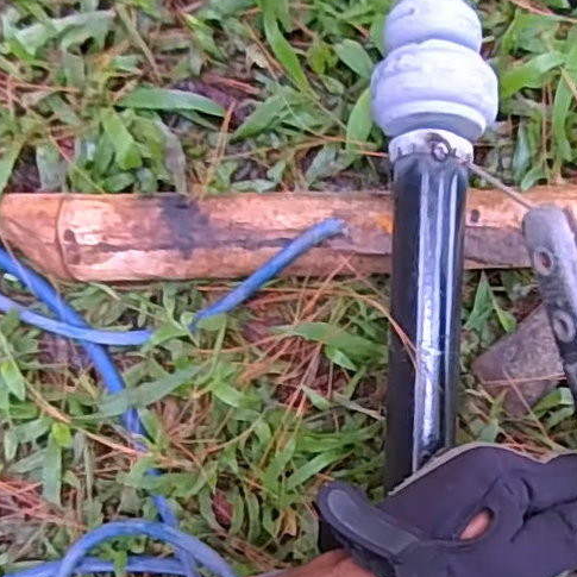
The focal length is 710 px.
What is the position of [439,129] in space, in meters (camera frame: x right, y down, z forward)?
(0.091, -0.090, 0.435)

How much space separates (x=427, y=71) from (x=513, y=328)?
186 millimetres

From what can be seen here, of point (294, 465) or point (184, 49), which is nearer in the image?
point (294, 465)

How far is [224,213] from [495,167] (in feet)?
0.64

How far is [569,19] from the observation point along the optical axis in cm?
52.5

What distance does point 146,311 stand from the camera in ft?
1.75

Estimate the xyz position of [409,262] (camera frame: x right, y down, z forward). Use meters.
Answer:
(0.074, -0.014, 0.433)

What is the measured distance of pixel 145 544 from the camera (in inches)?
20.24

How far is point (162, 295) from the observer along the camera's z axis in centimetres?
53.5

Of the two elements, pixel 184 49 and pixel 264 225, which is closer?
pixel 264 225

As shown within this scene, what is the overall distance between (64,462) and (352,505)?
0.856ft

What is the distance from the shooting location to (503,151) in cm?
52.3

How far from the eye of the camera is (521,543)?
0.32 meters

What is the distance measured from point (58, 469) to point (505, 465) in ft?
1.05

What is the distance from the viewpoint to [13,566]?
529 millimetres

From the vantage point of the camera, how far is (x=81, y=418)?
518 millimetres

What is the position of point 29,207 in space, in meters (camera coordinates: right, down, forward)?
(-0.161, -0.044, 0.520)

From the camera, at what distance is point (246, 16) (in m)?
0.55

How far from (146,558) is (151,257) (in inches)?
8.37

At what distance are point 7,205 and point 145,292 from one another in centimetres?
9.7
